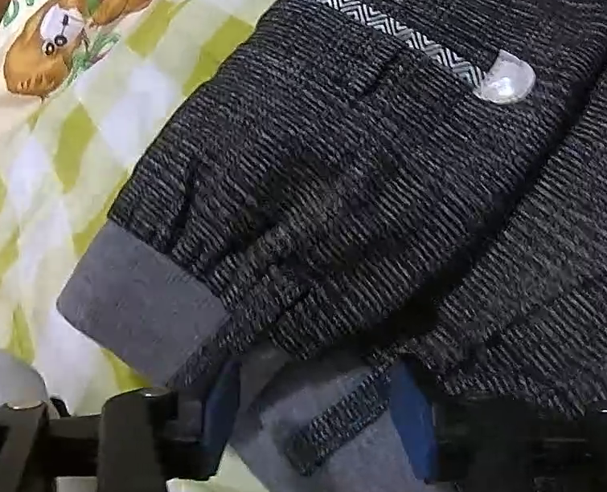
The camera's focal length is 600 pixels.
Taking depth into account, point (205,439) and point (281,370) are 8.6 cm apart.
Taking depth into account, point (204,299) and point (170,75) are 19.4 cm apart.
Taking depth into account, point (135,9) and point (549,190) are 48.8 cm apart.
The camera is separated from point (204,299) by 19.1 cm.
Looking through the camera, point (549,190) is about 15.5 cm away.
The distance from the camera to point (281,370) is 18.4 cm.
